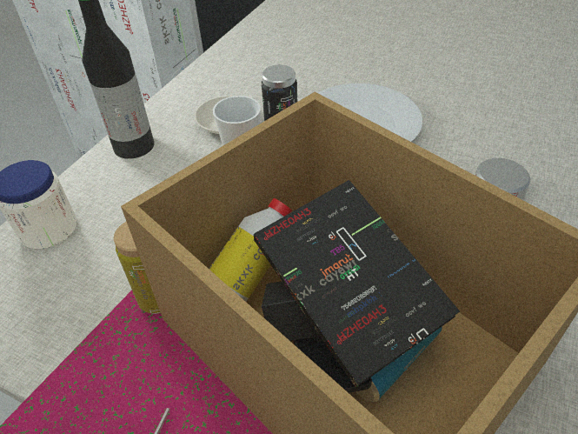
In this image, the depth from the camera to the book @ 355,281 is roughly 23 inches.
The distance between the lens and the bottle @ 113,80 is 33 inches.
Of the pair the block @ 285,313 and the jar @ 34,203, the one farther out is the jar.
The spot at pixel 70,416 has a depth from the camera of 25 inches.
